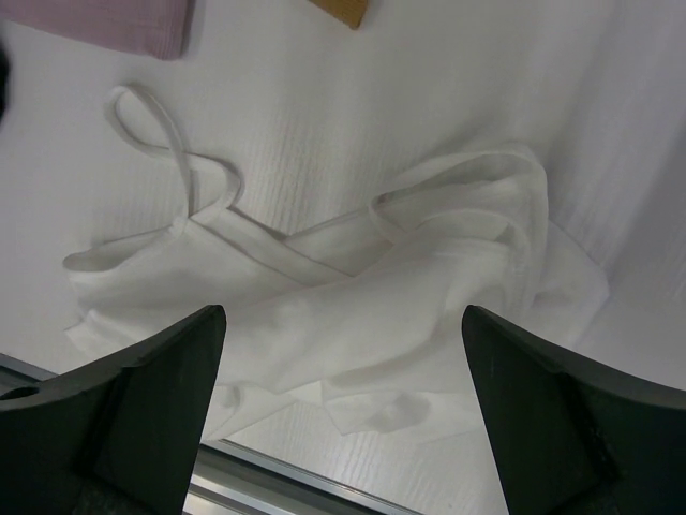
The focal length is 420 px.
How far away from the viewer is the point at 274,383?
20.6cm

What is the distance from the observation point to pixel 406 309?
195 millimetres

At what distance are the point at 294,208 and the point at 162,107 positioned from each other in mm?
91

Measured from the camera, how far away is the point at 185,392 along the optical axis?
11.6 cm

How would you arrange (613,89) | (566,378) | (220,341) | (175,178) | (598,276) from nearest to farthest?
(566,378)
(220,341)
(613,89)
(598,276)
(175,178)

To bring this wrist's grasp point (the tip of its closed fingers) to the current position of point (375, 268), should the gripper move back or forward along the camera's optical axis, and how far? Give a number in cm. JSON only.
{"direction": "forward", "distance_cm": 5.1}

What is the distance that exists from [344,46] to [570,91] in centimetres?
10.6

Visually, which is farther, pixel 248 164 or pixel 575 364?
pixel 248 164

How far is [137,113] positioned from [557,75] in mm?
215

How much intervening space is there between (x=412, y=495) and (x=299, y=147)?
22.3 centimetres

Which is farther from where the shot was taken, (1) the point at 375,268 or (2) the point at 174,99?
(2) the point at 174,99

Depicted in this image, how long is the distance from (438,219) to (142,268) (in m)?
0.18

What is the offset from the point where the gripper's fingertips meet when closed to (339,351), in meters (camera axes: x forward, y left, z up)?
(0.051, 0.002, -0.023)

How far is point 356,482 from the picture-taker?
0.890 feet

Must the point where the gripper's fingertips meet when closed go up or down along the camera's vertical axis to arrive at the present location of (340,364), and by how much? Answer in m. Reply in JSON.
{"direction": "down", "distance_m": 0.030}

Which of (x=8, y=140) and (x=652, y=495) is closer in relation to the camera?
(x=652, y=495)

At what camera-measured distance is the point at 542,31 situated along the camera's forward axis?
0.18 metres

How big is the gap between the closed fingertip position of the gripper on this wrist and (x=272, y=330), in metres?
0.06

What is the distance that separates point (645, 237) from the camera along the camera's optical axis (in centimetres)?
19.8

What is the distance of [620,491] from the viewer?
0.223ft

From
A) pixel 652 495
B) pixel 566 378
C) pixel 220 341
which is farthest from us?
pixel 220 341

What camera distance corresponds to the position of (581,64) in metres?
0.18

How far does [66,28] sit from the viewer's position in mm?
220

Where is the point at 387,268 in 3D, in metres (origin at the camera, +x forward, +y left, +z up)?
(0.196, -0.019, -0.003)

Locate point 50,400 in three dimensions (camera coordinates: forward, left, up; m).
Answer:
(0.070, 0.050, -0.023)

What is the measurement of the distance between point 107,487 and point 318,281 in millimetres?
164

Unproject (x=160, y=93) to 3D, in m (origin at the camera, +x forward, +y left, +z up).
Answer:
(0.225, 0.101, 0.091)
